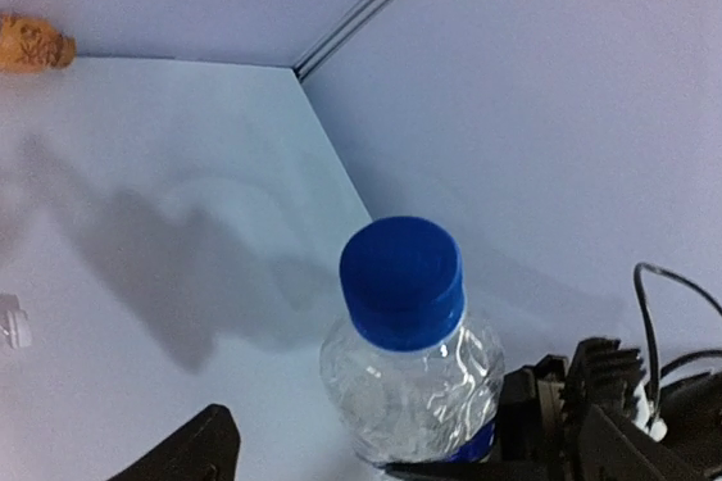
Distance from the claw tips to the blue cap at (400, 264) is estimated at 42mm.
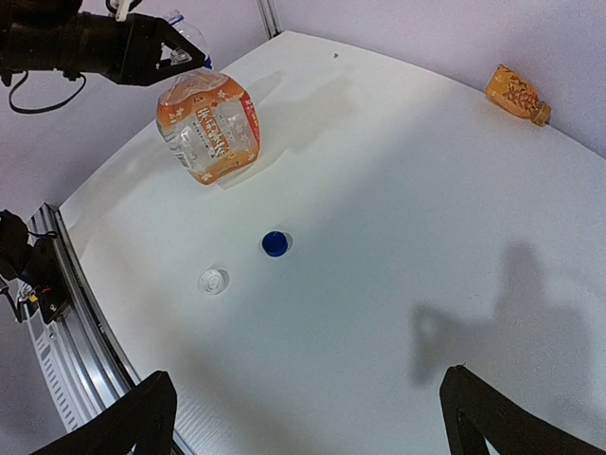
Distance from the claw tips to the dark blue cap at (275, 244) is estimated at 309mm.
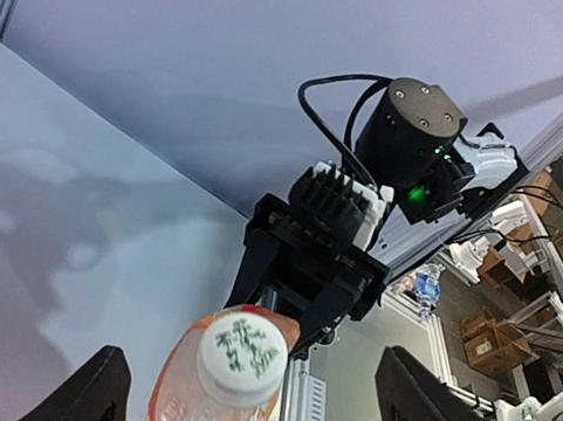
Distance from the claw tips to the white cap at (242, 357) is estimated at 23mm.
